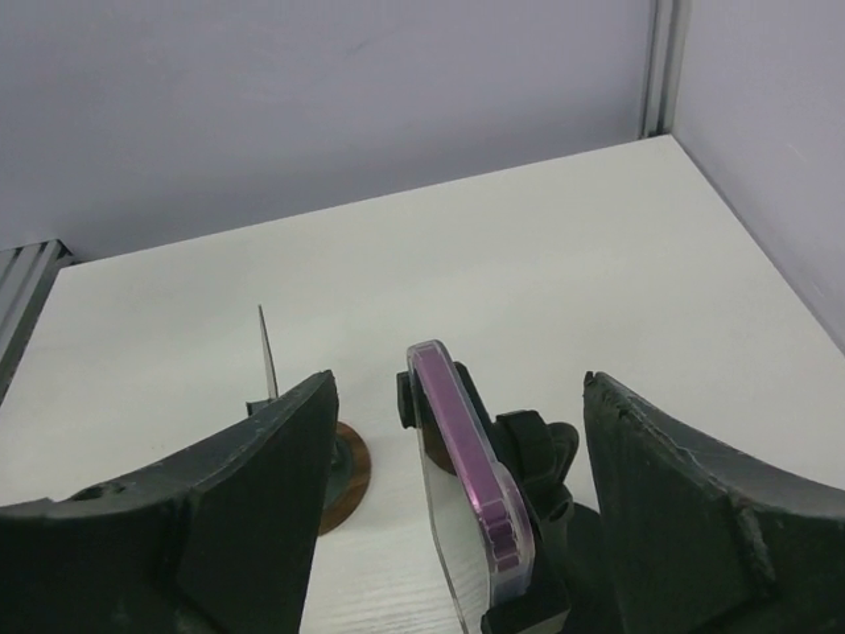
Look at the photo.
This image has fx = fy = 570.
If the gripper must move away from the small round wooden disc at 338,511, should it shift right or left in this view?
Right.
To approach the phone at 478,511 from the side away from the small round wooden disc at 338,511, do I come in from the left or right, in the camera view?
Right.
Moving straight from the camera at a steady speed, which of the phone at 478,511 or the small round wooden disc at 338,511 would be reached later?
The small round wooden disc.
